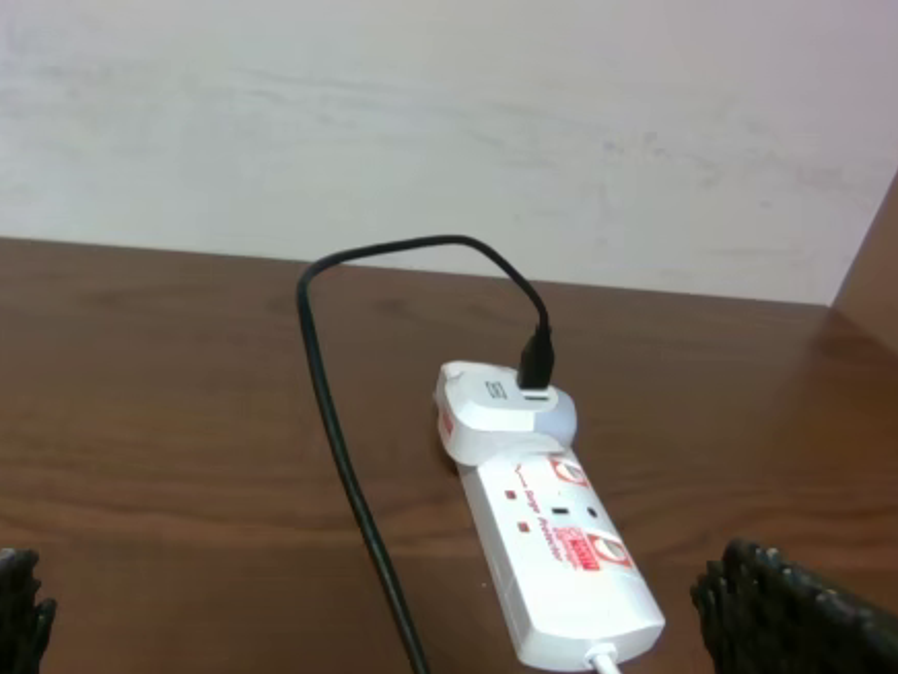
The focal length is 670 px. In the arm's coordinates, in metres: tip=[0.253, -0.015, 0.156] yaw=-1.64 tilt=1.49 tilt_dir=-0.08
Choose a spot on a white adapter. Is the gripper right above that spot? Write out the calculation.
White adapter: at (581, 611)
Going straight down, the gripper lands: below the image
Gap right in the image ≈ 0.106 m
Gap up in the image ≈ 0.127 m
Image right, in the arm's axes = (cos(yaw), sin(yaw)) = (cos(-1.64), sin(-1.64)) = (-0.069, -0.998)
Image up, in the arm's axes = (-sin(yaw), cos(yaw)) = (0.998, -0.069)
Move = gap right · image right + gap up · image up = 0.106 · (-0.069, -0.998) + 0.127 · (0.998, -0.069) = (0.119, -0.115) m
Target = tip + move = (0.253, -0.015) + (0.119, -0.115) = (0.372, -0.130) m
Length of the move = √(0.119² + (-0.115)²) = 0.165 m
Lined up (within 0.02 m)? 0.165 ≥ 0.02, so no
